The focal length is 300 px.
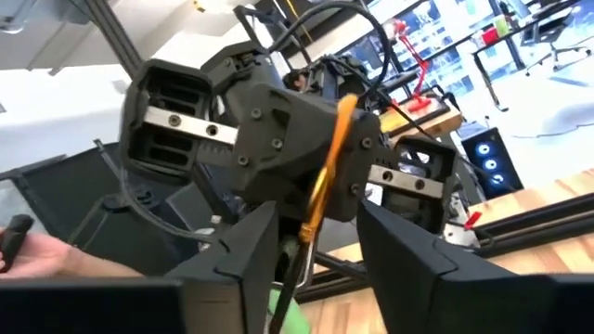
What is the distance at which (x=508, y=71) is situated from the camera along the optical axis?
3.82 meters

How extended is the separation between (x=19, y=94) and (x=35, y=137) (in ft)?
1.57

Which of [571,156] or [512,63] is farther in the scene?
[512,63]

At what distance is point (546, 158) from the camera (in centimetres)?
223.3

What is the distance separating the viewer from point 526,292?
0.129 ft

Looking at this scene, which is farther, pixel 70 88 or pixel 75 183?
pixel 70 88

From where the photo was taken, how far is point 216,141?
0.16 m

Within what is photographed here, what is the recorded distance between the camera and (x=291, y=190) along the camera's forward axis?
15.3 cm

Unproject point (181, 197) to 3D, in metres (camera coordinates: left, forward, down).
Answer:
(0.957, 2.544, 0.274)

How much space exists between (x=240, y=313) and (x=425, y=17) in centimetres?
463.9

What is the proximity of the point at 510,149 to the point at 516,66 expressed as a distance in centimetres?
184.4

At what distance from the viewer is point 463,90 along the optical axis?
3.89 metres

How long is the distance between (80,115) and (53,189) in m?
1.05

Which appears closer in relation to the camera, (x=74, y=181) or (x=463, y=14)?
(x=74, y=181)

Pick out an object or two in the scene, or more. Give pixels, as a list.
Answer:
- orange handle (327, 162)

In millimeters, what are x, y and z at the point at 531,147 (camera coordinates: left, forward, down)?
(-1966, 2476, -139)

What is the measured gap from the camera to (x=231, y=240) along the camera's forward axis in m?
0.07

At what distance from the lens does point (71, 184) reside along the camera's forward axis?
238.9 cm
